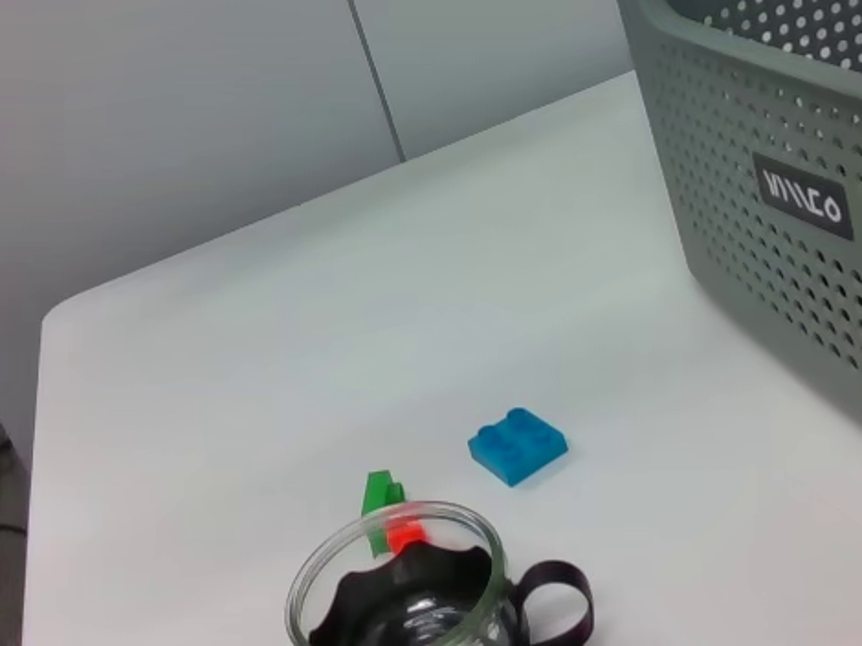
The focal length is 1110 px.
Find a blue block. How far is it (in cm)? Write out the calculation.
Position in the image: (514, 448)
Edges: (485, 465), (548, 424)
Apparent size = √((548 - 485)² + (465 - 424)²) = 75 px
Real size ≈ 3.3 cm
Distance = focal length × real size / apparent size = 1110 × 3.3 / 75 = 48.8 cm
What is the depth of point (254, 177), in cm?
91.3
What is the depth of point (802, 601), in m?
0.383
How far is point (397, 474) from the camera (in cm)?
51.4
